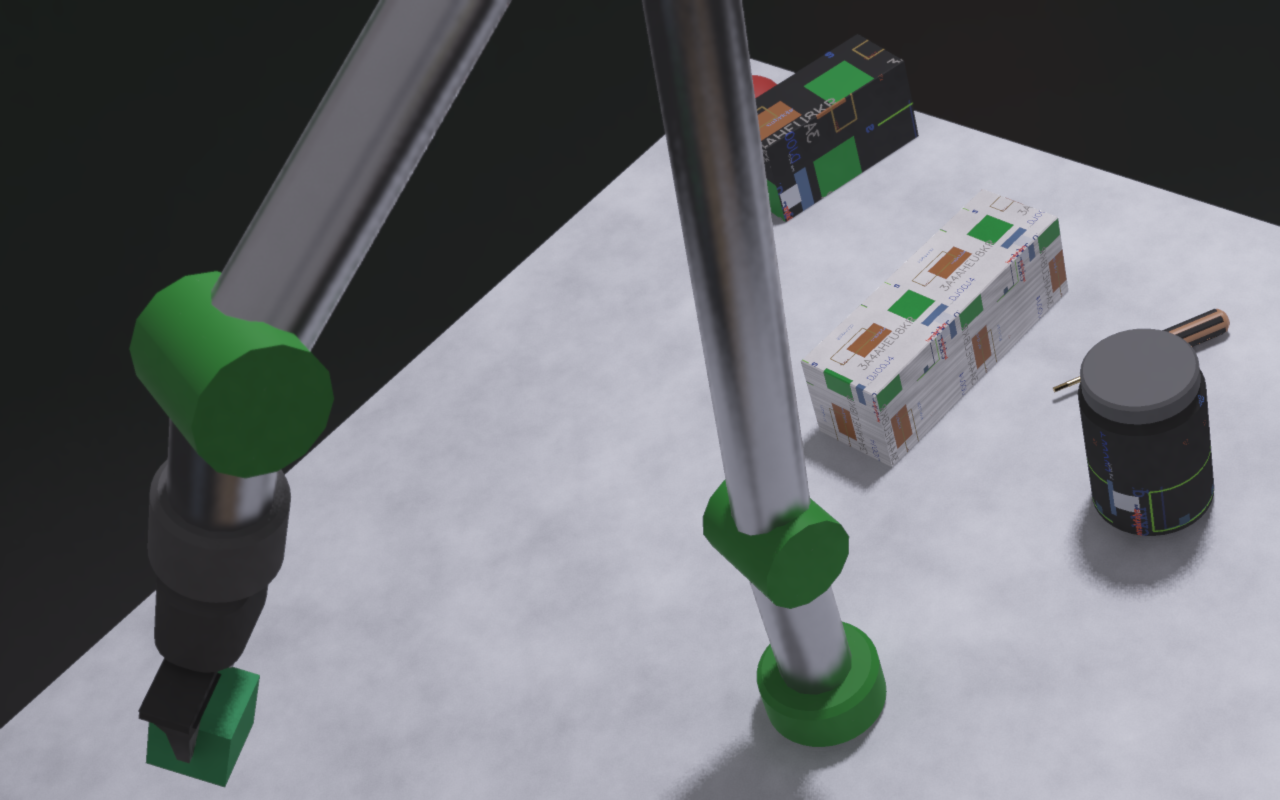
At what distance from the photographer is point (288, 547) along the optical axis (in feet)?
4.62

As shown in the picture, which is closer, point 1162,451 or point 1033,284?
point 1162,451

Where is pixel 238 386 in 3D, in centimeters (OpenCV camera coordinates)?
(-14.6, -0.5, 71.8)

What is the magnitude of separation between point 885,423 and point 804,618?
21.9 cm

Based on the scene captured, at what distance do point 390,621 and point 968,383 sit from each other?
42.3 centimetres

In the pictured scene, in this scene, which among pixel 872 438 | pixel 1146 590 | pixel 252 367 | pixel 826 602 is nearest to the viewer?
pixel 252 367

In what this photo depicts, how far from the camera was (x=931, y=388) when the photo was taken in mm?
1310

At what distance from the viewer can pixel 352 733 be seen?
1271 millimetres

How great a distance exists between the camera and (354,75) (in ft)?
2.44

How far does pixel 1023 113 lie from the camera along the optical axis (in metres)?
2.51

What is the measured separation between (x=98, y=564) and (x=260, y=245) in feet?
5.61

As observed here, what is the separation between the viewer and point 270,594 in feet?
4.52

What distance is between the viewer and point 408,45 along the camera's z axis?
0.74 meters

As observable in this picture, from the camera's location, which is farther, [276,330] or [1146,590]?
[1146,590]

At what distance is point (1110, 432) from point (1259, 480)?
0.437 feet

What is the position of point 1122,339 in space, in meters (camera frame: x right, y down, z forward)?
(0.289, -0.036, 1.181)

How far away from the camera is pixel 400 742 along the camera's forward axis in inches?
49.43
